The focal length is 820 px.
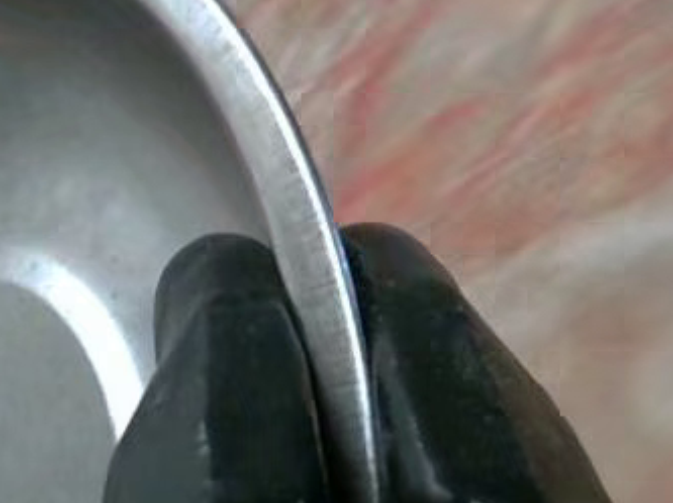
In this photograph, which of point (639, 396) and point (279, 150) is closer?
point (279, 150)

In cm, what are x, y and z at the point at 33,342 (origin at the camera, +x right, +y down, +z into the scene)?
(-5.1, 1.5, 13.2)

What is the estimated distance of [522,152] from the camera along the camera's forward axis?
346 millimetres

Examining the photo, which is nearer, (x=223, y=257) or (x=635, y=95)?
(x=223, y=257)

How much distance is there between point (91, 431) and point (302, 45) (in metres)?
0.506

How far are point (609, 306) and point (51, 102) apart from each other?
0.635 feet

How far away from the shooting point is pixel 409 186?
37.3 centimetres

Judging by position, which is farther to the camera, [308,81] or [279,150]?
[308,81]

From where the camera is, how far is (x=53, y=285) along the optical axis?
13.3cm

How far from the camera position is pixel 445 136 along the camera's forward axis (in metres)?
0.386

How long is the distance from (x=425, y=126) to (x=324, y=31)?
0.720ft

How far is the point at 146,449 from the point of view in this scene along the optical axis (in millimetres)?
62

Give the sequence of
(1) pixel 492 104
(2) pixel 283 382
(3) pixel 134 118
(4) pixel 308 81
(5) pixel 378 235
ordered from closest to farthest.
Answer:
(2) pixel 283 382 → (5) pixel 378 235 → (3) pixel 134 118 → (1) pixel 492 104 → (4) pixel 308 81

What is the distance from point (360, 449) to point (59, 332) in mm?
79

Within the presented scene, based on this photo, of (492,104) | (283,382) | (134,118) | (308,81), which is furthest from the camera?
(308,81)

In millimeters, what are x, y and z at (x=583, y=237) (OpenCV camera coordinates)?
(85, -4, 297)

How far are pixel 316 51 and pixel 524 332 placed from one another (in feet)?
1.122

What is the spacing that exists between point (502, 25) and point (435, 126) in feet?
0.252

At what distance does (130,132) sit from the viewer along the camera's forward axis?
12.4 centimetres

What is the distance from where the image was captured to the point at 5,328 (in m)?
0.137

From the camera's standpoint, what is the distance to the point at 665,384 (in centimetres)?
23.9

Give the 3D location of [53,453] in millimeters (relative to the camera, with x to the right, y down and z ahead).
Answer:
(-44, 32, 122)

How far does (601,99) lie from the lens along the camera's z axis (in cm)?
34.2
